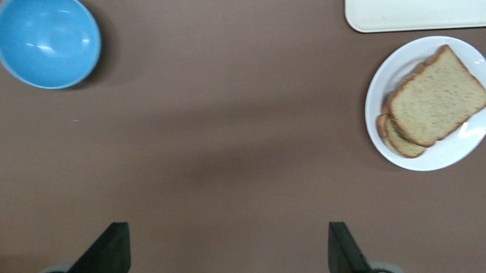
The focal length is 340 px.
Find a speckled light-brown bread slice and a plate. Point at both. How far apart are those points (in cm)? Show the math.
Speckled light-brown bread slice: at (436, 98), depth ≈ 51.2 cm
Plate: at (449, 150), depth ≈ 56.3 cm
Difference across the image ≈ 10.0 cm
Depth difference = 56.3 - 51.2 = 5.1 cm
Straight-line distance = √(difference across the image² + depth difference²) = √(10.0² + 5.1²) = 11.2 cm
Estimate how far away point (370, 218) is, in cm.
60.0
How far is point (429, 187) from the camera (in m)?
0.602
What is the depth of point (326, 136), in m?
0.565
